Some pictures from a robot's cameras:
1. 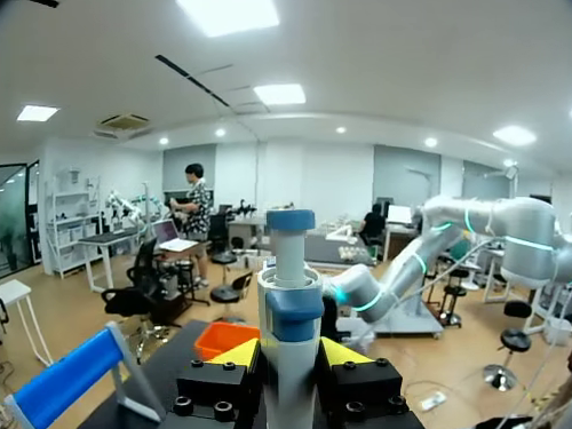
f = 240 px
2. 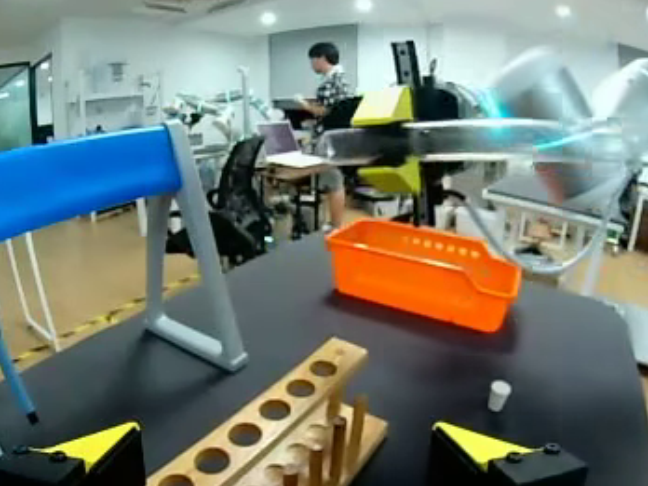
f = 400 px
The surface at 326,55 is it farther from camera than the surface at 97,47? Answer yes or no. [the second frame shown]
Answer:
No.
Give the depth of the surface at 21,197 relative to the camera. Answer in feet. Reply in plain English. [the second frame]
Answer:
About 0.8 ft from the camera.
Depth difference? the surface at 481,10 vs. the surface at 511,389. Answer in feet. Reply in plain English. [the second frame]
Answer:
by 11.4 ft
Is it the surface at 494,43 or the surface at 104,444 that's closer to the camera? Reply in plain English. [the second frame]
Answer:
The surface at 104,444 is nearer.
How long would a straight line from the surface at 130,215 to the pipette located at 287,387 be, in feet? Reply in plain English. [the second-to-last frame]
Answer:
That's roughly 9.8 ft.
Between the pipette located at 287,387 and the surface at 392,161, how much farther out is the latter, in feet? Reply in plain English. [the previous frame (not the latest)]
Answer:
16.4 ft farther.
